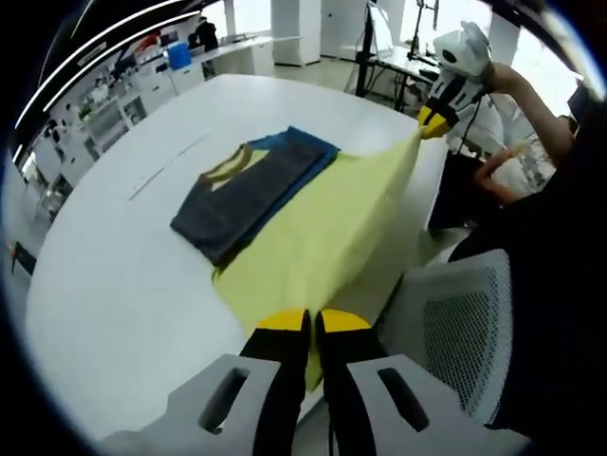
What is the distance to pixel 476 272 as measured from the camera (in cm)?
15.5

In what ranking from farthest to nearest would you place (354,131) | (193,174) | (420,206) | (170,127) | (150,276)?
(170,127), (354,131), (193,174), (420,206), (150,276)

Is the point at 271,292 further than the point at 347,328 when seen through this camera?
Yes

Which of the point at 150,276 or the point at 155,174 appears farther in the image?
the point at 155,174

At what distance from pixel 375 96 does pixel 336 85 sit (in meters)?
0.732

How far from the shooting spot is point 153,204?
343 mm

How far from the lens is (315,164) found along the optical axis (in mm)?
393

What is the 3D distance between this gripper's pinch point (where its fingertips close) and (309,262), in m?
0.155

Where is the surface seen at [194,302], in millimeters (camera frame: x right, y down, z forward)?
(-176, 119, 247)

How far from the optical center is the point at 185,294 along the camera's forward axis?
25.1 centimetres

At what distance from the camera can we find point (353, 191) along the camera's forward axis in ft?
1.147

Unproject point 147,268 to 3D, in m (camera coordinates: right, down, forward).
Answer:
(-0.300, 0.083, 0.267)

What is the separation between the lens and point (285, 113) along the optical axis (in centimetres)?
52.2

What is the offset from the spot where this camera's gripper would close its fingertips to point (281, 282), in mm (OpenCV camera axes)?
(-41, 32, 142)

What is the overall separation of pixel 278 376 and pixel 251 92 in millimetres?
830

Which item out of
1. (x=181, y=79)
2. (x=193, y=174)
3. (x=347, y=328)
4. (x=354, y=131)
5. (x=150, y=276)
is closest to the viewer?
(x=347, y=328)

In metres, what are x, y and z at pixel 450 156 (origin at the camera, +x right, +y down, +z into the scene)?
(0.848, -0.406, 0.971)

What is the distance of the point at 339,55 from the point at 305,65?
3.452ft

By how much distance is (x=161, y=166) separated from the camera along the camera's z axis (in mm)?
410

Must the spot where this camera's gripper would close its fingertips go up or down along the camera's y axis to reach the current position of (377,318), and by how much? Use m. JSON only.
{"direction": "down", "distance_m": 0.082}

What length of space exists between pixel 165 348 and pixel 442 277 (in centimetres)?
40.6

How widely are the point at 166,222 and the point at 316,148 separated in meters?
0.349

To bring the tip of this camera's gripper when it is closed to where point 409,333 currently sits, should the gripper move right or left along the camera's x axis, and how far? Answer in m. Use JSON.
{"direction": "right", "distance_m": 0.127}

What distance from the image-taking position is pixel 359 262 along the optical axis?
0.142 m

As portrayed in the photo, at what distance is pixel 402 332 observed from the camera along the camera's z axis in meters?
0.218

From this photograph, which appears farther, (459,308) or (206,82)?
(206,82)

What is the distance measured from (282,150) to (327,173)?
0.116 m
